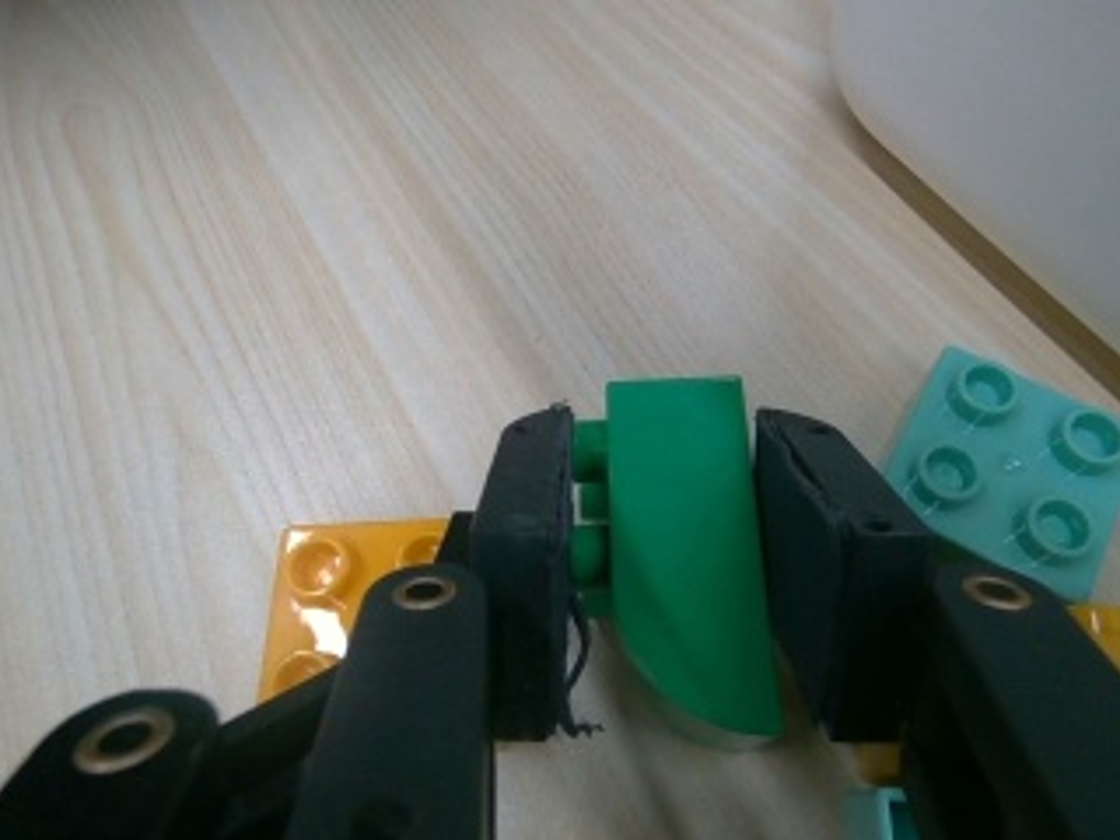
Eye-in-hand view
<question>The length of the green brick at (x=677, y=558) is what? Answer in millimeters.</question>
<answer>46 millimeters</answer>
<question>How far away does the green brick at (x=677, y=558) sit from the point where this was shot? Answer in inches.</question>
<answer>3.7 inches</answer>
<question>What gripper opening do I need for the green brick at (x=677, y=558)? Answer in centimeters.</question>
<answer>1.8 centimeters</answer>
